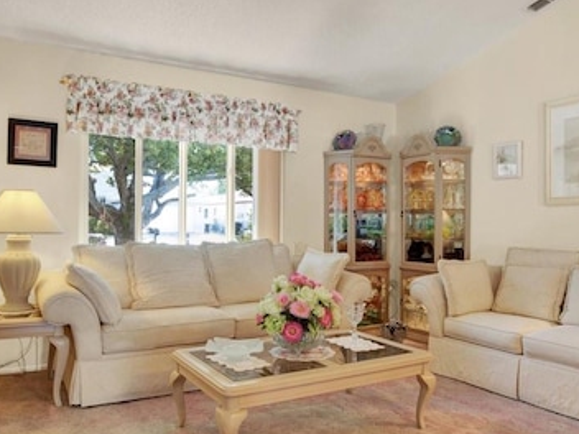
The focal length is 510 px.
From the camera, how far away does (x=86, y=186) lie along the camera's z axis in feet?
12.9

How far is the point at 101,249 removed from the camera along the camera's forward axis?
3.71 m

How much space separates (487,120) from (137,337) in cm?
345

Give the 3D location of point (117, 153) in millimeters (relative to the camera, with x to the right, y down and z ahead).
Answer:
(-1410, -519, 4113)

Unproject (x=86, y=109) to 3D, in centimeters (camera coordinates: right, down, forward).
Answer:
(-156, -83, 383)

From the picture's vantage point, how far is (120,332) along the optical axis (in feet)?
10.1

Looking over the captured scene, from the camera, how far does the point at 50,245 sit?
3.78 m

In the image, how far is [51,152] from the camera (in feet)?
12.4

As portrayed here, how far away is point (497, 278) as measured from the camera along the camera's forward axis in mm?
4066

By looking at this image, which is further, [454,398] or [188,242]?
[188,242]

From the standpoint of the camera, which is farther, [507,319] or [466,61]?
[466,61]

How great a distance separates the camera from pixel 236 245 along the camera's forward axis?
13.9ft

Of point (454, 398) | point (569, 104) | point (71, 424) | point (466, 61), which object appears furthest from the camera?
point (466, 61)

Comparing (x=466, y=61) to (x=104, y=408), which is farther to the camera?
(x=466, y=61)

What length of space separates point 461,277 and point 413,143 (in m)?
1.58

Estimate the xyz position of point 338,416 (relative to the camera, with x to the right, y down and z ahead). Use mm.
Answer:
(271, 1132, 2920)

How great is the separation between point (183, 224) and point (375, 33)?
2233 mm

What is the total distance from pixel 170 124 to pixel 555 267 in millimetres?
3131

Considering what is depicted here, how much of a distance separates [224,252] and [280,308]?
1.67 m

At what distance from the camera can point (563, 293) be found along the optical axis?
3578mm

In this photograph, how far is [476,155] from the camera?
468cm

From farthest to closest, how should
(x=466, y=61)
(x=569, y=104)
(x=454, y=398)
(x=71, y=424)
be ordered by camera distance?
(x=466, y=61)
(x=569, y=104)
(x=454, y=398)
(x=71, y=424)

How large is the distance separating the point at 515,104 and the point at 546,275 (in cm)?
152
